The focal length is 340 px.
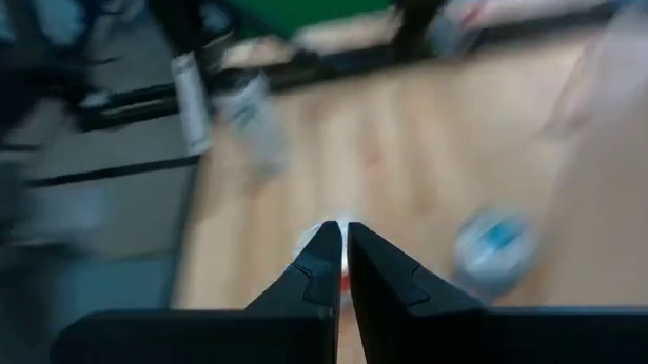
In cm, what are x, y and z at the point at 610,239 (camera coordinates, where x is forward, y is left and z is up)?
(33.1, -27.5, -5.5)

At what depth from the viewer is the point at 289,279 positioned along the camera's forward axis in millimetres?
68

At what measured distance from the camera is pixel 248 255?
0.421 meters

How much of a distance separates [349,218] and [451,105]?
0.791ft

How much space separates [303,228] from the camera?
42.9cm

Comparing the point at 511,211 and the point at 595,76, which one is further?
the point at 595,76

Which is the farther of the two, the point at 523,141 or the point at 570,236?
the point at 523,141

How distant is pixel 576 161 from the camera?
1.359 ft

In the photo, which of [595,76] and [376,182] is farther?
[595,76]

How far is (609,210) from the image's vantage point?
13.65 inches

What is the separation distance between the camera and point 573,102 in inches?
18.90

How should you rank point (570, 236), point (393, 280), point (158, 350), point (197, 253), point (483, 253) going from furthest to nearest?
point (197, 253) > point (570, 236) > point (483, 253) > point (393, 280) > point (158, 350)

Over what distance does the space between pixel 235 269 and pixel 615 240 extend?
397 millimetres

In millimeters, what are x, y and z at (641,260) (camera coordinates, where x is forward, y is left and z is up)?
(307, -281, -70)

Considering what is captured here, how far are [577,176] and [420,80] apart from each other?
0.865 ft

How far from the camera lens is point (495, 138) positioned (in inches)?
18.31

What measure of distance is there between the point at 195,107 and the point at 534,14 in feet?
1.955

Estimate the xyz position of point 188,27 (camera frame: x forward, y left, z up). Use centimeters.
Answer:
(49.8, 20.1, 22.8)

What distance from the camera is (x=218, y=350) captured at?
34mm

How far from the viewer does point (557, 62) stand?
52.9 cm

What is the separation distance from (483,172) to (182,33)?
46.5 cm

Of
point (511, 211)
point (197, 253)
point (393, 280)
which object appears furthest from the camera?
point (197, 253)

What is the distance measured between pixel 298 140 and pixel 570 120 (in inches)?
14.80
